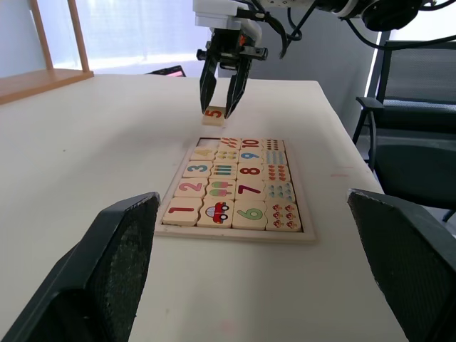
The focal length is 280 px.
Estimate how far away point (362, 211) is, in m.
0.094
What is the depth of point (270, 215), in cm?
23.7
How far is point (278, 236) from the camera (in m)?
0.216
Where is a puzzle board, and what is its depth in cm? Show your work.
Location: (235, 189)
Endpoints: (171, 184), (303, 192)
Apparent size = √((303 - 171)² + (192 - 184)²) = 132 px
Actual size ≈ 12.9 cm
Distance = focal length · actual size / apparent size = 280 · 12.9 / 132 = 27.4 cm
